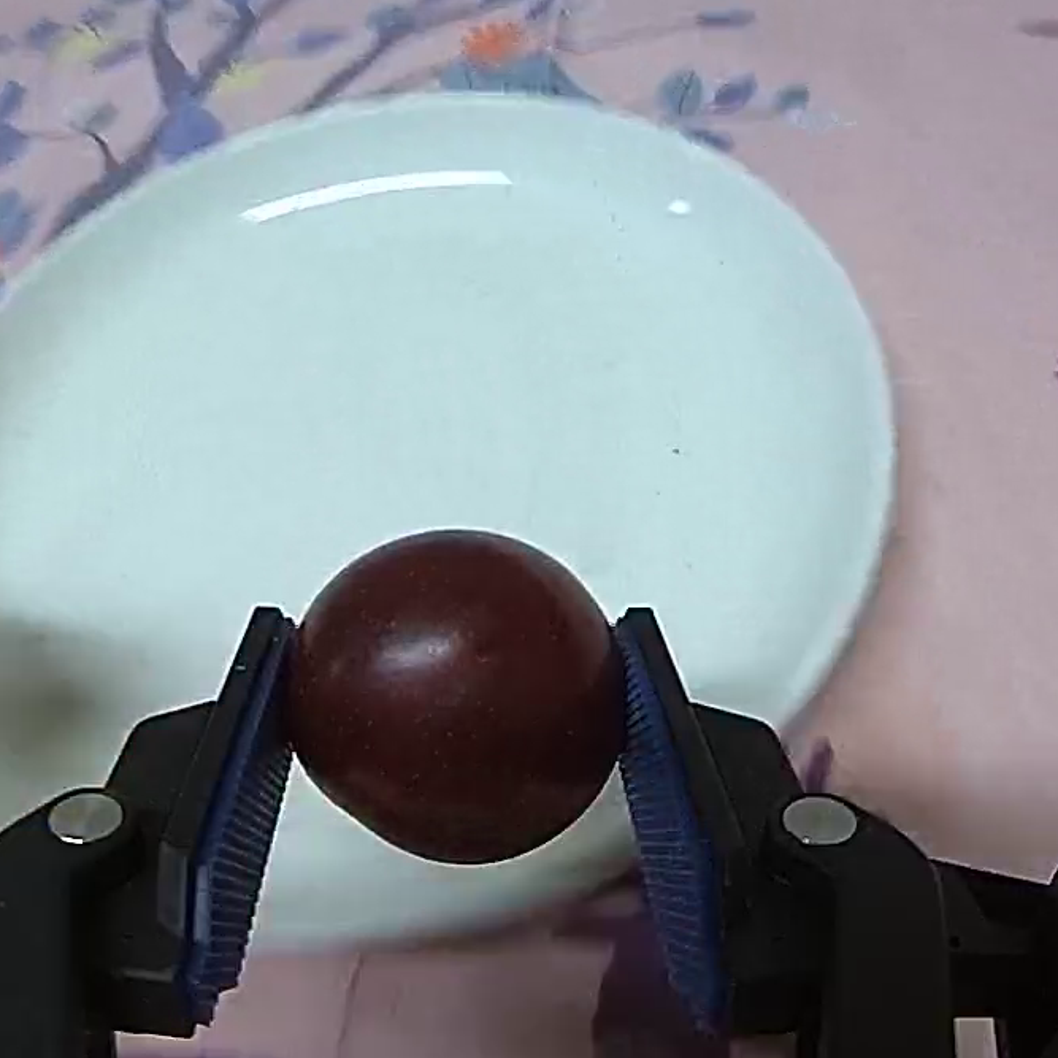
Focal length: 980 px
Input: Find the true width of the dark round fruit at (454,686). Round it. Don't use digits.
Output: Four centimetres
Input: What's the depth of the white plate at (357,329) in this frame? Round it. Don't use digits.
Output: Twenty-eight centimetres
